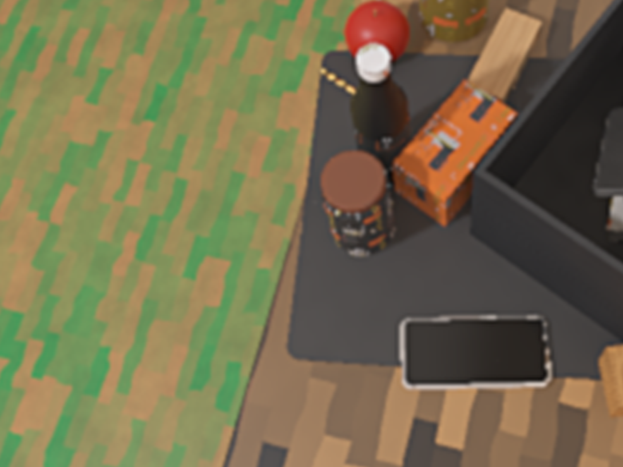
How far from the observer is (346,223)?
99.4cm

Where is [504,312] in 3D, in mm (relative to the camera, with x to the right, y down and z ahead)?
(205, 83, 1045)

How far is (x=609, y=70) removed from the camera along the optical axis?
112.3 cm

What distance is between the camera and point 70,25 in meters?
2.158

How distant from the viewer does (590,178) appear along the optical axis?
1081 millimetres

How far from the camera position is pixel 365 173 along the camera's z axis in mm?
971

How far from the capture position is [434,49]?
3.829 ft

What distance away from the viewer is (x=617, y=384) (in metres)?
0.948

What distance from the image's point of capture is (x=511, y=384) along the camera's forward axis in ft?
3.314

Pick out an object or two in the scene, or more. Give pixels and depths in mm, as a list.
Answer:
- block (506, 56): 1117 mm
